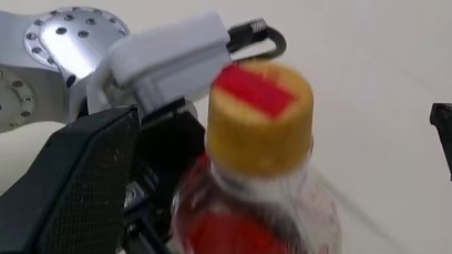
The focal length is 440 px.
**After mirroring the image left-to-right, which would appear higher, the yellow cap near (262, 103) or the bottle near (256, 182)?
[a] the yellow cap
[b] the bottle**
a

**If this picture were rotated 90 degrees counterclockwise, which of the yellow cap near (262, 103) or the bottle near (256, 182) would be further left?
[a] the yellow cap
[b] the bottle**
a

